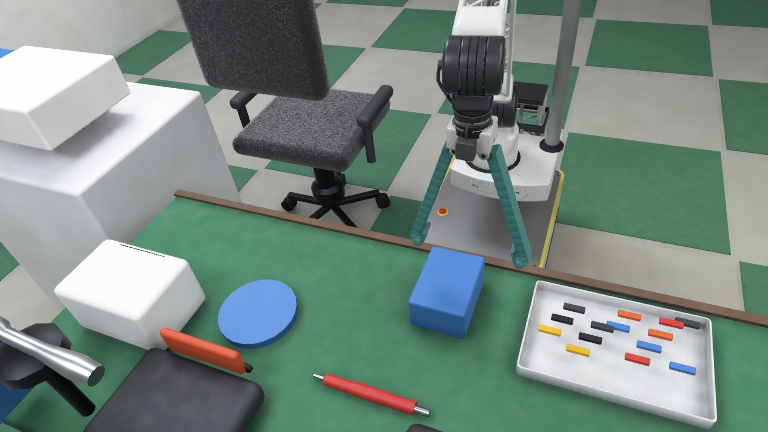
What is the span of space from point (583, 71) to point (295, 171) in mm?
2054

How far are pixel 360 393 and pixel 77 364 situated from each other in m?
0.515

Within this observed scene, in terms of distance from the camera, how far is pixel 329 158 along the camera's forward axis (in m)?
2.015

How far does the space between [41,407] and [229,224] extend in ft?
2.040

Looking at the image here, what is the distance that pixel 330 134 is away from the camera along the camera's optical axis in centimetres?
211.0

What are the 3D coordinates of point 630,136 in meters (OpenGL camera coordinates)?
(1.388, 0.448, -2.909)

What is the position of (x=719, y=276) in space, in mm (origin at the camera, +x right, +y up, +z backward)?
(1398, -252, -2153)

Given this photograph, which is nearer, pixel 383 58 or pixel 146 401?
pixel 146 401

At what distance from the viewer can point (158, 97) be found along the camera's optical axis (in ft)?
6.133

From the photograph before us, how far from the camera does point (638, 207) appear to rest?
97.81 inches

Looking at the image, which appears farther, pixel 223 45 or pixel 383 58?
pixel 383 58

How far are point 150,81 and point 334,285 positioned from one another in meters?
3.390

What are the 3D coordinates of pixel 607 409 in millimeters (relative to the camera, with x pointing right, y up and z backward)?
(434, -376, -1003)

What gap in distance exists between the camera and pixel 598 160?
277.2 cm

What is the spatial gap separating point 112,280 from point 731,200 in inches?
103.47

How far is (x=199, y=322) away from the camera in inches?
49.37

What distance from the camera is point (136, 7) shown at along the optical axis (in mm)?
4479

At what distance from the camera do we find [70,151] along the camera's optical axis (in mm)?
1657

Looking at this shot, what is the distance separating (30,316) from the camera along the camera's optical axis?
2.355m

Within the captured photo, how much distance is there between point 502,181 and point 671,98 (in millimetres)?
2791

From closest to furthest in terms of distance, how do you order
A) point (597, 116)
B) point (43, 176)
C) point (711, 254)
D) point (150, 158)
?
point (43, 176) → point (150, 158) → point (711, 254) → point (597, 116)

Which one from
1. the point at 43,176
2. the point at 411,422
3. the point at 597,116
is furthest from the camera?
the point at 597,116

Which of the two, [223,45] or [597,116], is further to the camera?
[597,116]
